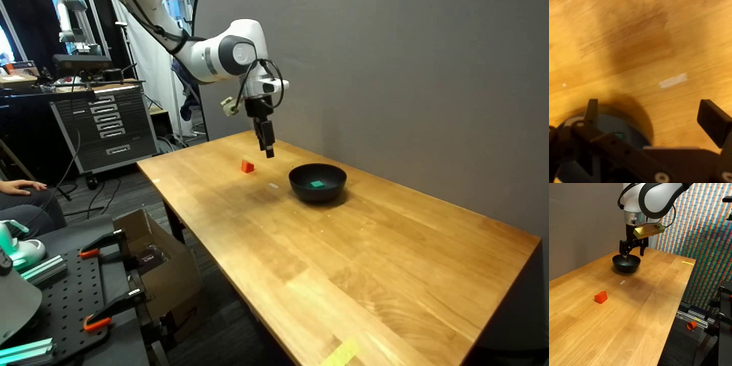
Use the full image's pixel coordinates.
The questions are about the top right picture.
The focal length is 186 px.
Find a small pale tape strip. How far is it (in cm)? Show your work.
Pixel: (673, 81)
Edges: (659, 86), (687, 75)
Apparent size = √((687 - 659)² + (86 - 75)²) = 30 px
Physical size ≈ 4.4 cm
Depth = focal length · physical size / apparent size = 186 · 4.4 / 30 = 27.3 cm
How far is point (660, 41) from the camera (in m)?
0.27
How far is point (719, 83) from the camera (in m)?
0.28
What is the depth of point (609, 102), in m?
0.32
